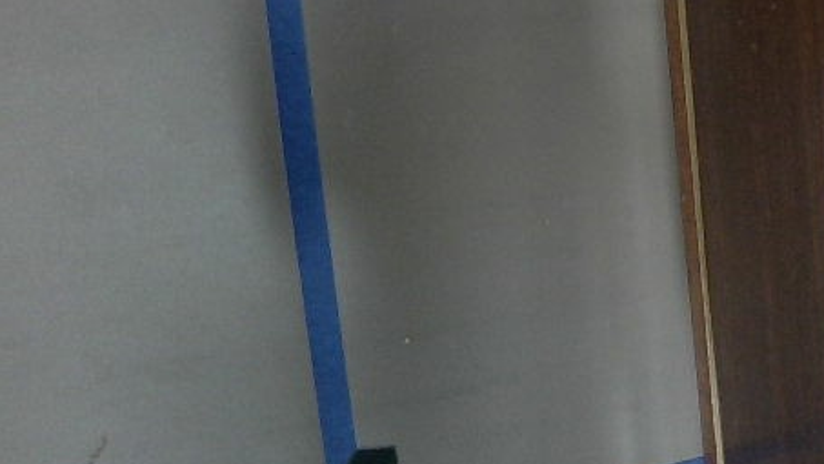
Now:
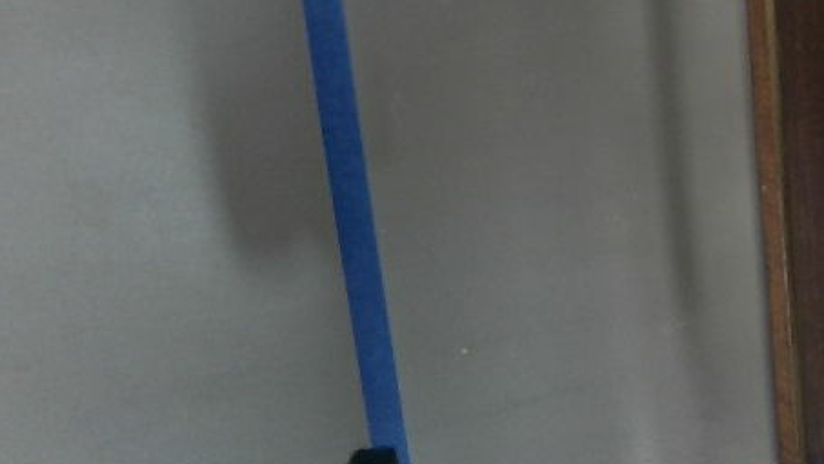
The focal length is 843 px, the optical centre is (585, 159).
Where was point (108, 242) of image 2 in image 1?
[90, 235]
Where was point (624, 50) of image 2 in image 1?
[555, 74]
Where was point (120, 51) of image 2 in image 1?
[108, 68]
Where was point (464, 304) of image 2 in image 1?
[408, 299]
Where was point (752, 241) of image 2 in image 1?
[672, 248]
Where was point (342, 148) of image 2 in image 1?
[301, 156]
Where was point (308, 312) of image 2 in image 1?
[267, 302]
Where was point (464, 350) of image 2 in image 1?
[408, 340]
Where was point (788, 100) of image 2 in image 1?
[699, 120]
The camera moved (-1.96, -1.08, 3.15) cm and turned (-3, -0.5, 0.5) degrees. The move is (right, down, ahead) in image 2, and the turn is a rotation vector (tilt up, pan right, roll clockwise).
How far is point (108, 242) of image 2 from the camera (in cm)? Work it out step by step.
Match in image 1: (90, 235)
Lens distortion: small
With the camera's turn undone = (90, 235) rotated by (3, 0.5, -0.5) degrees = (102, 195)
Disparity in y = 195 - 242 = -47 px
Pixels from centre = 195 - 159 = 36 px
Depth = (focal length · move down - pixels from centre · move ahead) / disparity = (843 · (-1.08) - 36 · 3.15) / (-47) = (-910.44 - 113.4) / (-47) = -1023.84 / (-47) = 21.8 cm
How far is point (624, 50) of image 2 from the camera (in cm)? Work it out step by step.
Match in image 1: (555, 74)
Lens distortion: small
With the camera's turn undone = (555, 74) rotated by (3, 0.5, -0.5) degrees = (561, 29)
Disparity in x = 561 - 624 = -63 px
Pixels from centre = 561 - 585 = -24 px
Depth = (focal length · move right - pixels from centre · move ahead) / disparity = (843 · (-1.96) - (-24) · 3.15) / (-63) = (-1652.28 - (-75.6)) / (-63) = -1576.68 / (-63) = 25.0 cm
